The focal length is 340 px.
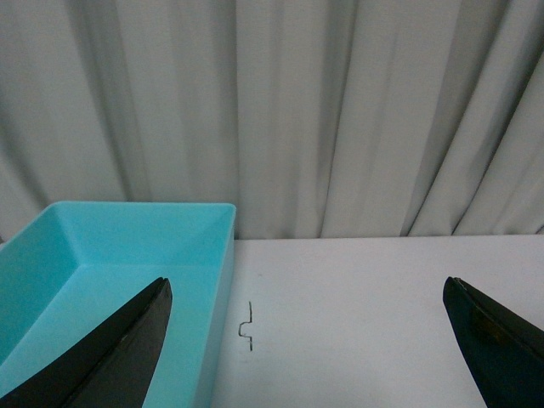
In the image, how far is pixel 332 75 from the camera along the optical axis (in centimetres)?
40.2

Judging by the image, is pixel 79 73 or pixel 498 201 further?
pixel 498 201

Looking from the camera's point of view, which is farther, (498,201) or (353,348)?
(498,201)

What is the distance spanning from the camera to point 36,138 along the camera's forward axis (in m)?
0.424

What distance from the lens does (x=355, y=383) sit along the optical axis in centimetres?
34.1

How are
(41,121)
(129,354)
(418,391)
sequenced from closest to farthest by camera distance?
(129,354) → (418,391) → (41,121)

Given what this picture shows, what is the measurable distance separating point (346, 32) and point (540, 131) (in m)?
0.291

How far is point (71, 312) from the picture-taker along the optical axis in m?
0.410

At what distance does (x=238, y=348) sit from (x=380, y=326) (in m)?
0.169

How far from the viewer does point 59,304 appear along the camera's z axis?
0.420m

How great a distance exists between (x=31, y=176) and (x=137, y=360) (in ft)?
1.596

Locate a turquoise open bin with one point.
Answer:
[102,246]

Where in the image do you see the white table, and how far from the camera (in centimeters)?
[365,297], 44.0 centimeters

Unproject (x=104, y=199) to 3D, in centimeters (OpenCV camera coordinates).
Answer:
(-23.2, -1.3, 47.0)

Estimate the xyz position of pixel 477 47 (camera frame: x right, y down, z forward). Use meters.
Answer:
(0.243, -0.191, 0.397)

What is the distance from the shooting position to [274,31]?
35.7 centimetres

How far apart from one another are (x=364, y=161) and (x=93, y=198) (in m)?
0.375

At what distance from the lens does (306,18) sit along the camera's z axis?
0.352 metres

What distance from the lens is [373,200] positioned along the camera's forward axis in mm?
500
